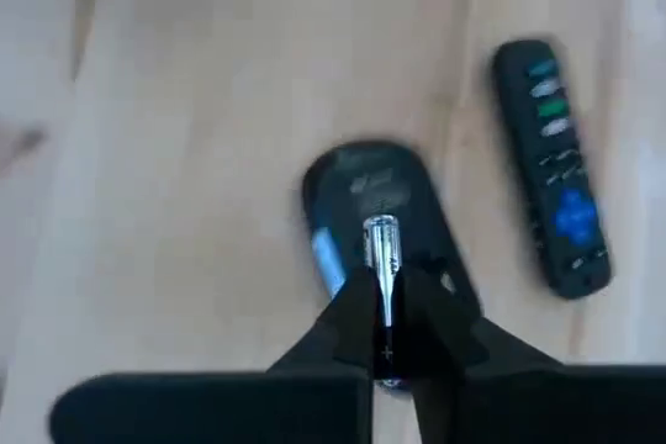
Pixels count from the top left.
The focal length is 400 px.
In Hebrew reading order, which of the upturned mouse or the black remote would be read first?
the black remote
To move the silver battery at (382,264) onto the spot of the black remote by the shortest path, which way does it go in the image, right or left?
right
